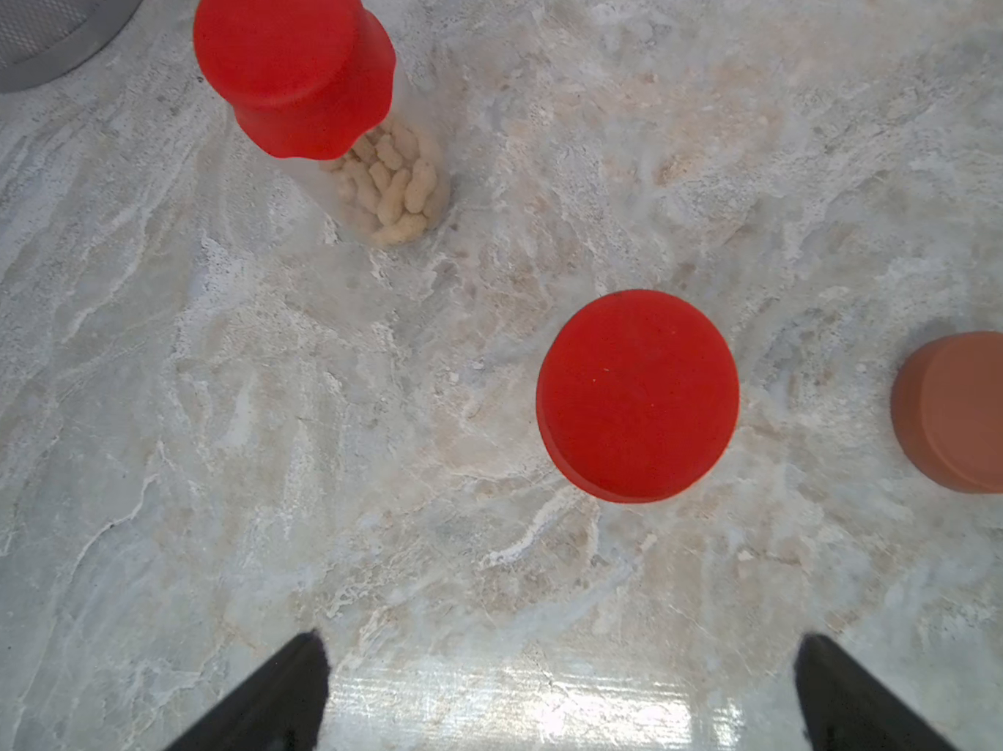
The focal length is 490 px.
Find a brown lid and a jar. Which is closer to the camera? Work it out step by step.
Brown lid: at (982, 402), depth ≈ 26.5 cm
Jar: at (293, 51), depth ≈ 18.7 cm
Depths: 18.7 < 26.5
Closer to the camera: jar
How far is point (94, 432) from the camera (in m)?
0.303
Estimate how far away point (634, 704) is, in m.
0.268
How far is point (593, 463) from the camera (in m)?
0.159
